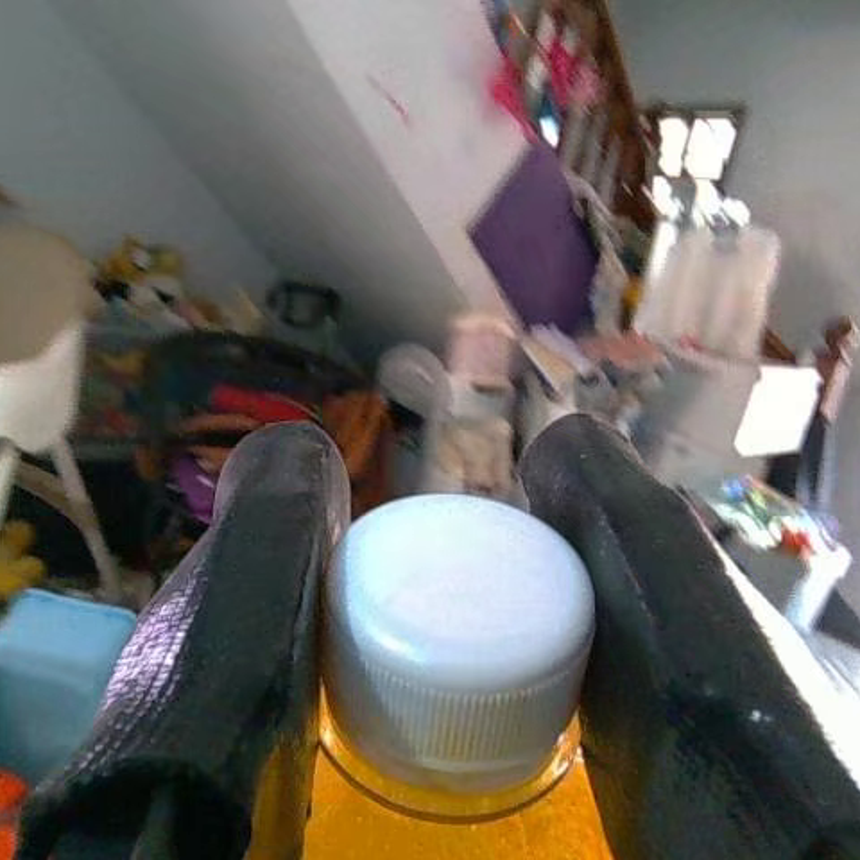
What's the white cap at x=457, y=601's width?
A. 11.1 cm B. 6.7 cm C. 2.4 cm D. 4.0 cm
C.
Distance of the white cap at x=457, y=601 from the lens?
A. 14.8 cm B. 6.9 cm C. 1.5 cm D. 3.2 cm
B.
